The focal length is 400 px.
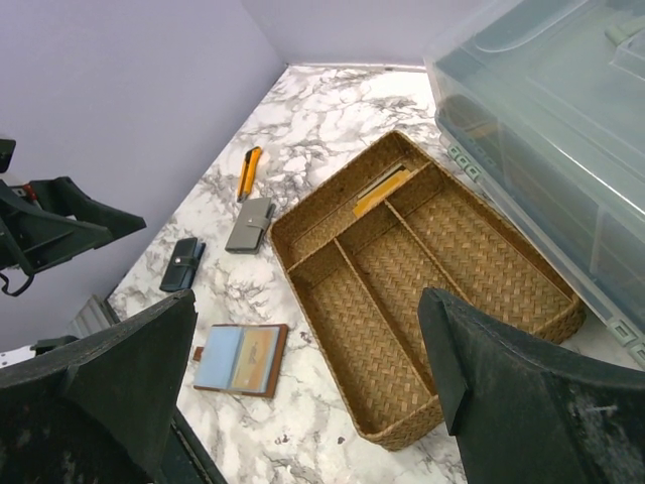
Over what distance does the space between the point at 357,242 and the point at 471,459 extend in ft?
1.493

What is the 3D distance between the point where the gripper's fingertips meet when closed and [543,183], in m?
0.239

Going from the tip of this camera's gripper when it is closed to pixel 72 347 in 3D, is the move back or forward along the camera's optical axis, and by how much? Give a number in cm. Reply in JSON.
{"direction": "back", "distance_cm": 5.6}

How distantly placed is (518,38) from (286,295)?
0.439 metres

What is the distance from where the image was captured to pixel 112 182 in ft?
2.809

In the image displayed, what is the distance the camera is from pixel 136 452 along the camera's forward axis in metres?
0.102

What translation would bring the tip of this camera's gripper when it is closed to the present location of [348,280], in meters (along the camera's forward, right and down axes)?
(0.414, 0.038, 0.031)

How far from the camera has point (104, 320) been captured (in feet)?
2.747

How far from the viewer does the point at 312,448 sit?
1.547ft

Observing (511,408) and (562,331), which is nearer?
(511,408)

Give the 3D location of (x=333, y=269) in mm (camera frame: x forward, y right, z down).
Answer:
(577, 11, 36)

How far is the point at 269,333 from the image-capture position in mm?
582

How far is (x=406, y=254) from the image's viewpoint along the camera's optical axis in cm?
53.5

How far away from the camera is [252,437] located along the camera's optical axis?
20.51 inches

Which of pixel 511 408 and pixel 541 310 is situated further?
pixel 541 310

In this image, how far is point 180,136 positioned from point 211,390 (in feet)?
1.958

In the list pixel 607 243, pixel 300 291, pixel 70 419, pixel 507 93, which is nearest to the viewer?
pixel 70 419

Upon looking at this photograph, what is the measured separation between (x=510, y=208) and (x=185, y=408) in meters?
0.537

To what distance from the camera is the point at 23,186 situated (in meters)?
0.446

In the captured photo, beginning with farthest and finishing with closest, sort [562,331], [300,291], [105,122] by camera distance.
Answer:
[105,122], [300,291], [562,331]

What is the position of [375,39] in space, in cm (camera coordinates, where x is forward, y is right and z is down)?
(74.7, 9.4, -39.0)

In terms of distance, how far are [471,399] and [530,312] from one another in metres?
0.361

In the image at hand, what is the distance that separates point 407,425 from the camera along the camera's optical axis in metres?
0.381

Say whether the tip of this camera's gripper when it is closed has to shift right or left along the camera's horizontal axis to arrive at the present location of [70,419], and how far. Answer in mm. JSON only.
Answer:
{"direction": "left", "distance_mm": 44}

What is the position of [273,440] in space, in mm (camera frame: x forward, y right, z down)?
(504, -67, 250)

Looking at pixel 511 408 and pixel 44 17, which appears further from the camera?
pixel 44 17
